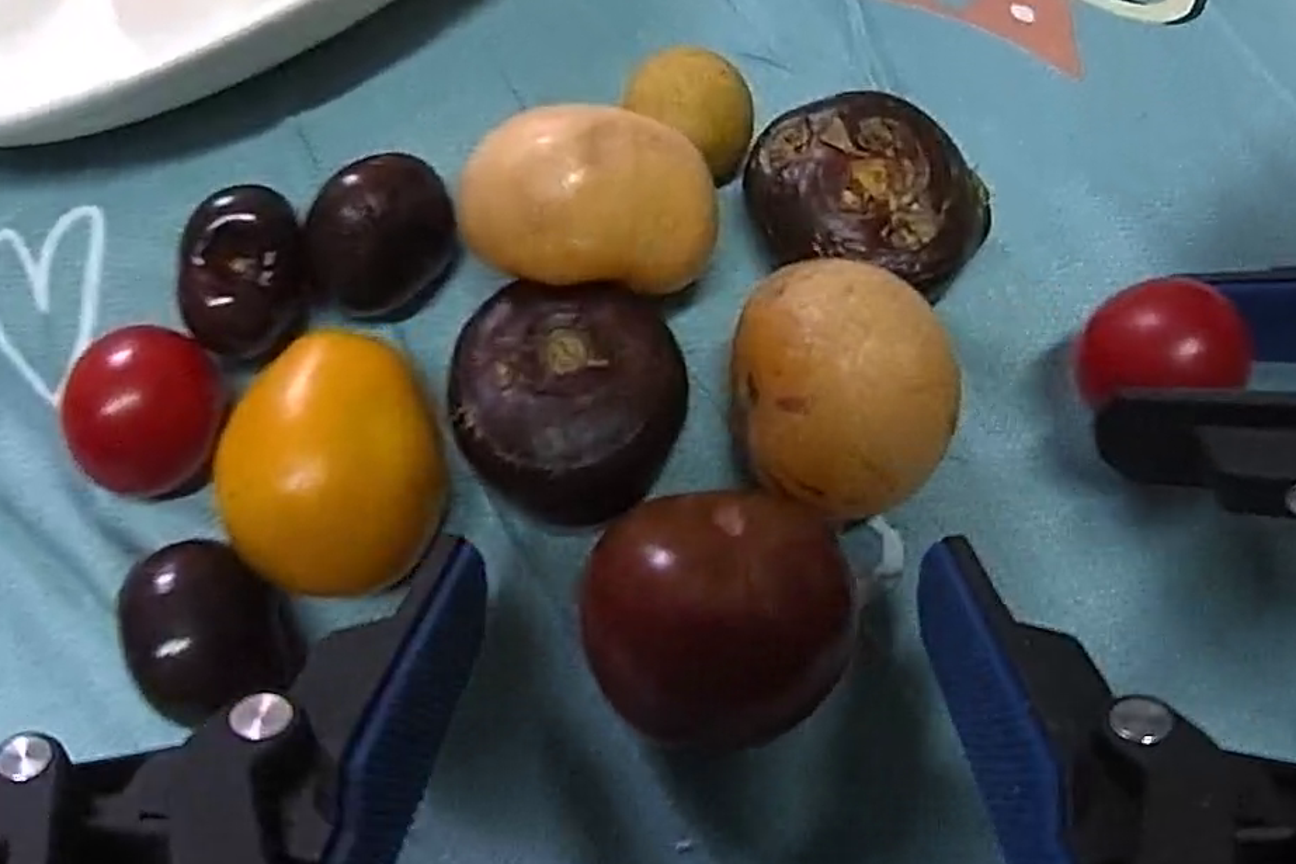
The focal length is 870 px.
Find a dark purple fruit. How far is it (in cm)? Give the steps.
Location: (563, 377)
Edge pixels: (449, 400), (686, 408)
Size in pixels = √((686 - 449)² + (408 - 400)²) = 237 px
Actual size ≈ 3.8 cm
Distance = focal length · actual size / size in pixels = 870 · 3.8 / 237 = 13.9 cm
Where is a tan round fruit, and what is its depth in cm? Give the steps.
Location: (844, 364)
Edge pixels: (846, 262), (846, 519)
Size in pixels = 519 - 262 = 257 px
Actual size ≈ 3.9 cm
Distance = focal length · actual size / size in pixels = 870 · 3.9 / 257 = 13.2 cm
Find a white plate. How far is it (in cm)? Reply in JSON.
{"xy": [96, 41], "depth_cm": 17.8}
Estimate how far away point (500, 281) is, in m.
0.16
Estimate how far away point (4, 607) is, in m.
0.12
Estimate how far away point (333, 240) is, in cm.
14.0
